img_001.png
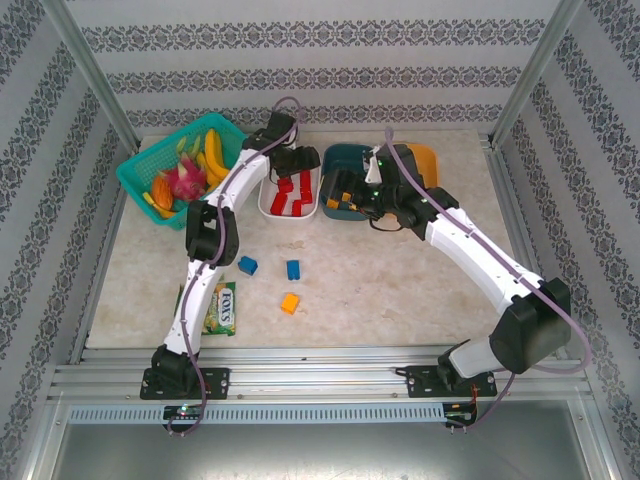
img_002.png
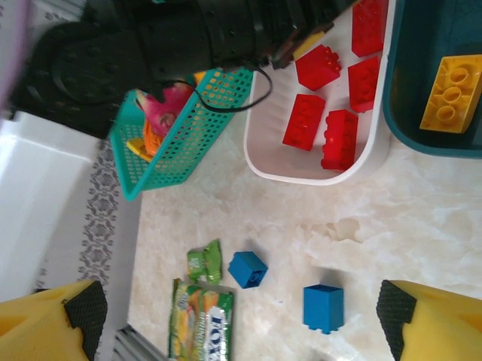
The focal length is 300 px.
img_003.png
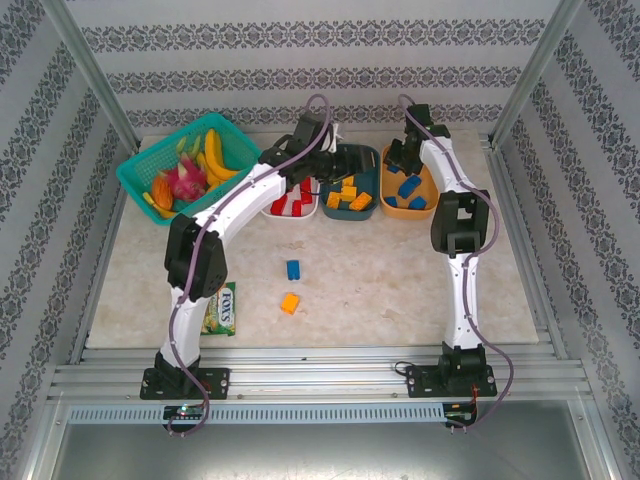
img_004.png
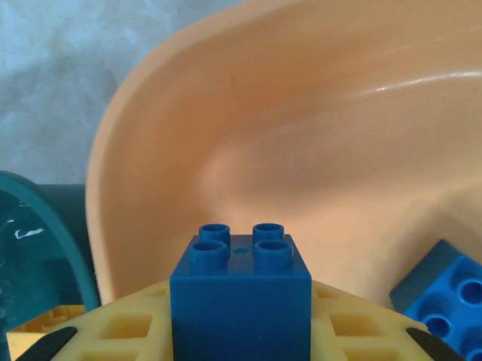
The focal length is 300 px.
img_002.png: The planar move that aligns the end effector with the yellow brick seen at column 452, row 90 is 179 millimeters to the right and 36 millimeters up.
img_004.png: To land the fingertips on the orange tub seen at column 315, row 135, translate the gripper 31 millimeters to the right, 36 millimeters up and 52 millimeters forward.
